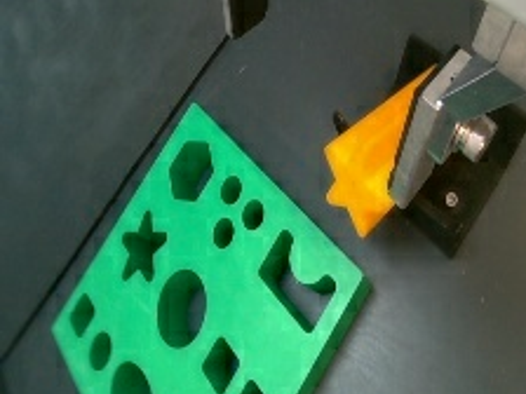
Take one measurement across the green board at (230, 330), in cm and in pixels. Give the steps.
Physical size ≈ 24.1 cm
Edge pixels: (102, 250), (315, 383)
Size in pixels = sqrt((315 - 102)^2 + (383 - 250)^2) = 251 px
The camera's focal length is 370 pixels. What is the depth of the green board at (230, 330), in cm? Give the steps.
Depth = focal length * physical size / size in pixels = 370 * 24.1 / 251 = 35.5 cm
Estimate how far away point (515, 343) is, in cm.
28.8
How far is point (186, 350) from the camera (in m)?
0.322
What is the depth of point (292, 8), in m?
0.457
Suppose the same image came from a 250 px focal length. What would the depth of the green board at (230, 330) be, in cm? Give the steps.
Depth = focal length * physical size / size in pixels = 250 * 24.1 / 251 = 24.0 cm
